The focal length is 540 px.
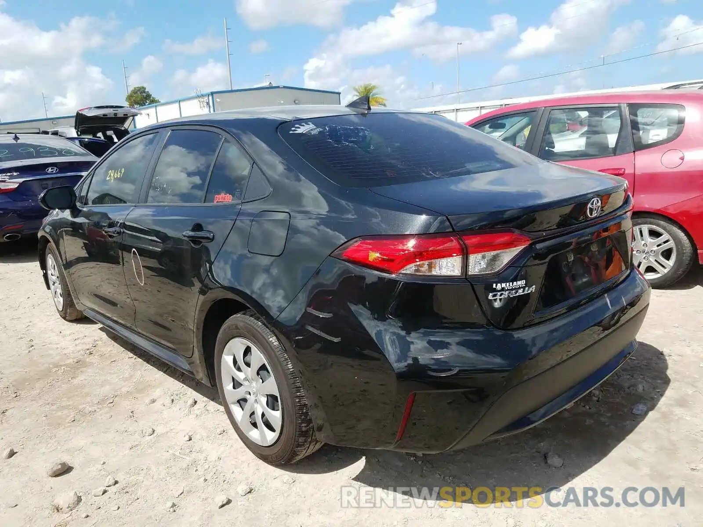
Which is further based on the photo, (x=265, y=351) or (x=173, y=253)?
(x=173, y=253)

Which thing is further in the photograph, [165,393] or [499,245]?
[165,393]

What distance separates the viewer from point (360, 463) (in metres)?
2.54

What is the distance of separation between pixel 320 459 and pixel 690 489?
1.57 metres

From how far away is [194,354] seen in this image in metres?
2.80

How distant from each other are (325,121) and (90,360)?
8.40 feet

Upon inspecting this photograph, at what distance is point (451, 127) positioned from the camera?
308 cm

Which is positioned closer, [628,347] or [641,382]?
[628,347]

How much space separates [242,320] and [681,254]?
372 centimetres

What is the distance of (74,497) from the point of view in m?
2.40

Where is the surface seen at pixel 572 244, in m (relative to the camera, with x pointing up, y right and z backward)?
(0.07, 0.86, -2.12)

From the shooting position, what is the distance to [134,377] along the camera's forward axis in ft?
11.8

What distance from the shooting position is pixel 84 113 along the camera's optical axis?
440 inches

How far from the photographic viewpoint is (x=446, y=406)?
6.28 ft

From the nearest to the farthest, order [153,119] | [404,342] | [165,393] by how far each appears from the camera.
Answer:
[404,342] < [165,393] < [153,119]

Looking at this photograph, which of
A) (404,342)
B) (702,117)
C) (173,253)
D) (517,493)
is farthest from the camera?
(702,117)

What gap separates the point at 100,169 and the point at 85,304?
1012mm

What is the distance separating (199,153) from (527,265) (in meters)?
1.81

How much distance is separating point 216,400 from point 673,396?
254cm

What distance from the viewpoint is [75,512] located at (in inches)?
92.2

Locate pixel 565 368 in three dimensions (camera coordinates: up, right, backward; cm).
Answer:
(-40, 82, -209)

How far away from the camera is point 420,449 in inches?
79.8

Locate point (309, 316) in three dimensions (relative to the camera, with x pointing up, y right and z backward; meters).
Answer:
(-0.20, -0.16, -2.08)
